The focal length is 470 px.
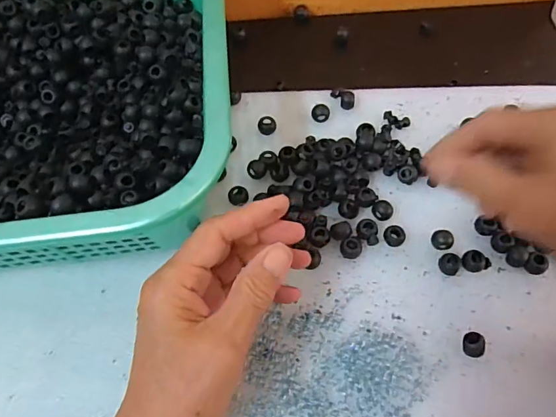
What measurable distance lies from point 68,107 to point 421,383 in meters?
0.348

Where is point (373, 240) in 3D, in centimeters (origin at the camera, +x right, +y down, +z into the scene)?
(7.0, 2.4, 34.2)

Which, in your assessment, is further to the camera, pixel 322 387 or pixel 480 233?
pixel 480 233

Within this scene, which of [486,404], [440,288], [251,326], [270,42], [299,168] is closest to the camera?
[251,326]

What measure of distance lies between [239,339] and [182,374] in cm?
3.1

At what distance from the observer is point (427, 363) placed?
300 mm

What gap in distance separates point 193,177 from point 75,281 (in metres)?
0.151

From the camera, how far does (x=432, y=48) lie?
460 mm

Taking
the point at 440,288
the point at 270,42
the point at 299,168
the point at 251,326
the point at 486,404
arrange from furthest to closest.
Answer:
the point at 270,42 > the point at 299,168 > the point at 440,288 > the point at 486,404 > the point at 251,326

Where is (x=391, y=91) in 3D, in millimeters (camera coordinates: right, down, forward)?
(102, -106, 420)

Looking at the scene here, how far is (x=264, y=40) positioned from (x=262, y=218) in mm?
281

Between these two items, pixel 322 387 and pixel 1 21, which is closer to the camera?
pixel 322 387

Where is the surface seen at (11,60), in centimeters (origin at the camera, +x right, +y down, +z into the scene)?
(-22.6, -12.5, 39.9)

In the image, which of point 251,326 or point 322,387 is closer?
point 251,326

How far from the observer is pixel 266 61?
460mm

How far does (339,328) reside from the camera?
31.4 cm

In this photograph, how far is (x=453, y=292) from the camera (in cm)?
32.7

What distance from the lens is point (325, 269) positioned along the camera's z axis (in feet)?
1.113

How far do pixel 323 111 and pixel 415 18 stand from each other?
0.582 feet

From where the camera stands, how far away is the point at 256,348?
1.018 feet

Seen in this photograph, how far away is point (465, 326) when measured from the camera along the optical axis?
0.313 meters

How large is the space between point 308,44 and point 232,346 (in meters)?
0.351

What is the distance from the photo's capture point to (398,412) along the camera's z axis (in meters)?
0.285
